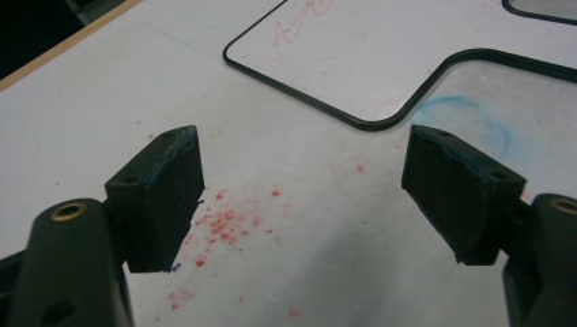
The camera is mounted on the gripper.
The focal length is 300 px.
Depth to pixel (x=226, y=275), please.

13.8cm

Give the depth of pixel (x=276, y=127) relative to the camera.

18.4cm

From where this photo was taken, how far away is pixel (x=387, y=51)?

19.3cm

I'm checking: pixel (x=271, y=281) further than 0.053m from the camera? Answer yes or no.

yes

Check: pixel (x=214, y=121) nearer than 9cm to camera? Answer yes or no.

no

